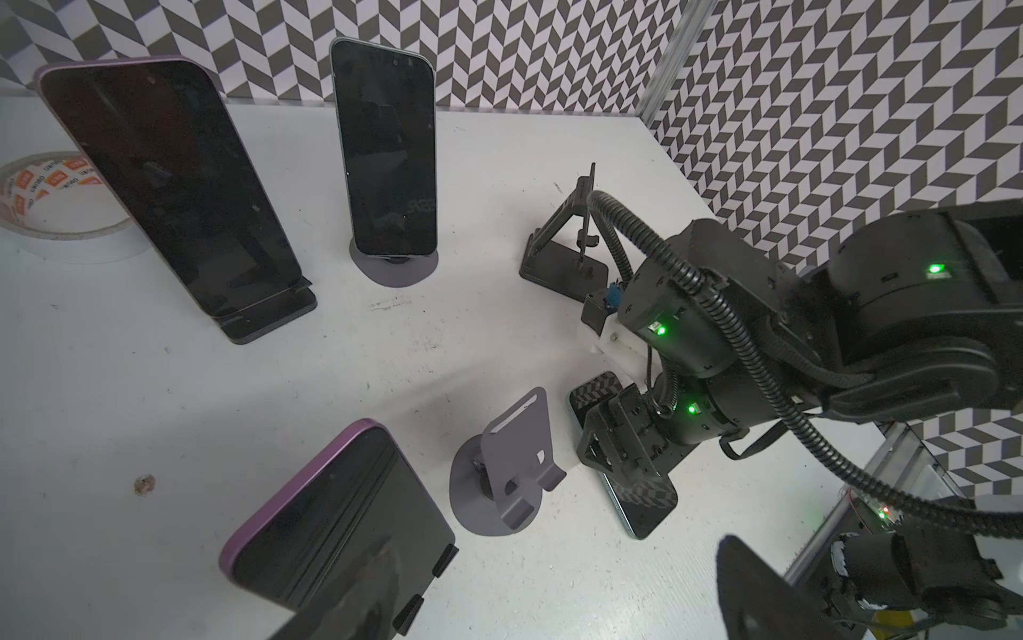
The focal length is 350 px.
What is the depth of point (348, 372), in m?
0.318
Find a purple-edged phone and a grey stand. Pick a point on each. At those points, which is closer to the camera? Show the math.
Purple-edged phone: pixel (353, 523), depth ≈ 17.1 cm
Grey stand: pixel (506, 470), depth ≈ 24.7 cm
Depths: 17.1 < 24.7
Answer: purple-edged phone
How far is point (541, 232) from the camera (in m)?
0.425
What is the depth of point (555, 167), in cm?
57.4
